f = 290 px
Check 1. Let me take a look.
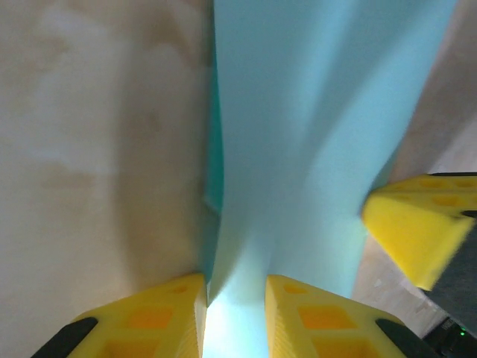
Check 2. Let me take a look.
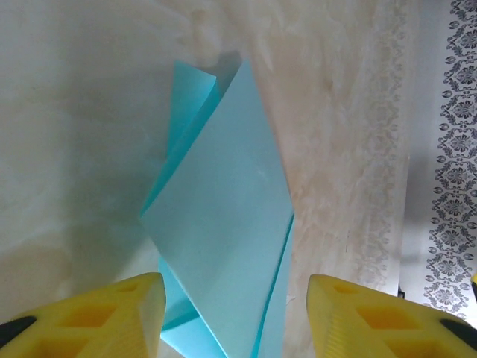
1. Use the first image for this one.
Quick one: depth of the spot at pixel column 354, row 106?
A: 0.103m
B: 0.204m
A
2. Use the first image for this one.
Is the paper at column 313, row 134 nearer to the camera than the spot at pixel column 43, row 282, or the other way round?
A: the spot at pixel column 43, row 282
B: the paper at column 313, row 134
A
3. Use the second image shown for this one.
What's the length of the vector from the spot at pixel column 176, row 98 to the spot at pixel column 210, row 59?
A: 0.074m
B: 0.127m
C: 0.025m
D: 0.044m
C
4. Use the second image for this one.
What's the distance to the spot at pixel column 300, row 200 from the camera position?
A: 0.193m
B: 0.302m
A
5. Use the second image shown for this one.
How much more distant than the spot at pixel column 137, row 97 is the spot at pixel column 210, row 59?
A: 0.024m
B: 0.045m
A
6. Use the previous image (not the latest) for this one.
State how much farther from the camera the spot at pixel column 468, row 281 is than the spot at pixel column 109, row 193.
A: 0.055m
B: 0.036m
B
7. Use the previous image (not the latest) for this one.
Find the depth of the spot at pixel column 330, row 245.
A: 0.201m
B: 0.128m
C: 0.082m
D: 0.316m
B
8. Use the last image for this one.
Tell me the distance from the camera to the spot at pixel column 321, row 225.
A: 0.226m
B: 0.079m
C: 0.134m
A
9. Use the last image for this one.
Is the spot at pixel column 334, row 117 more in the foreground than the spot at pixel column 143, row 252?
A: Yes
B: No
B
